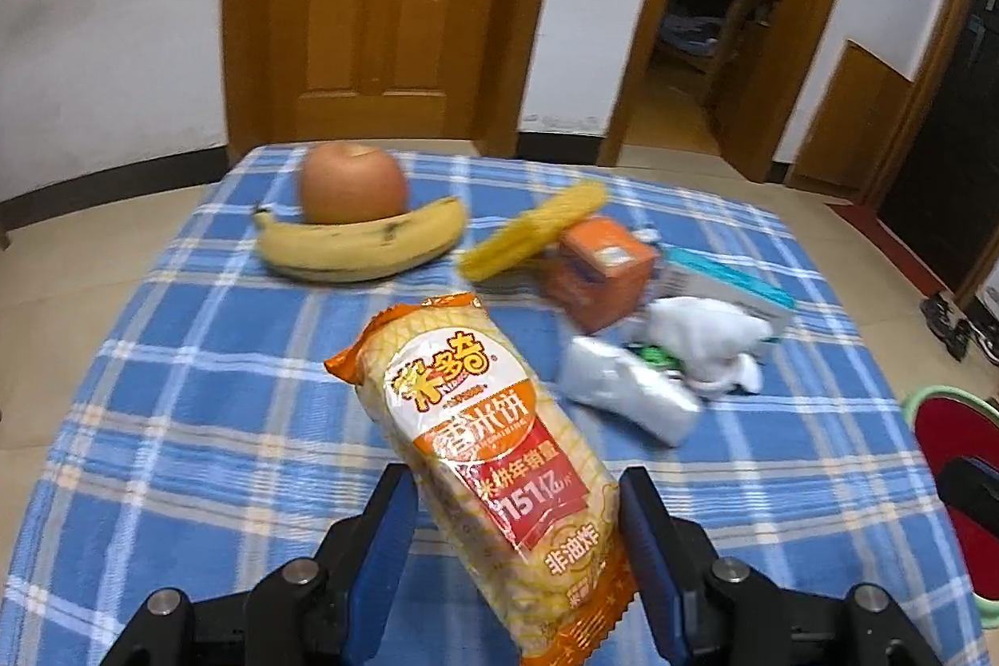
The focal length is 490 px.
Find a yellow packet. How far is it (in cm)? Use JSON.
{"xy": [502, 475], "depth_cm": 10.6}
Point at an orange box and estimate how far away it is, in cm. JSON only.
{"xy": [604, 269], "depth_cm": 25.5}
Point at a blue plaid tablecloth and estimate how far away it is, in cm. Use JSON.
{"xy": [208, 461], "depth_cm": 18.8}
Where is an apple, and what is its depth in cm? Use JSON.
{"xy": [353, 182], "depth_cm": 27.3}
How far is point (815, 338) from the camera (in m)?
0.333
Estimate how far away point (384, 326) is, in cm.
12.1
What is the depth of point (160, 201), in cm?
122.6
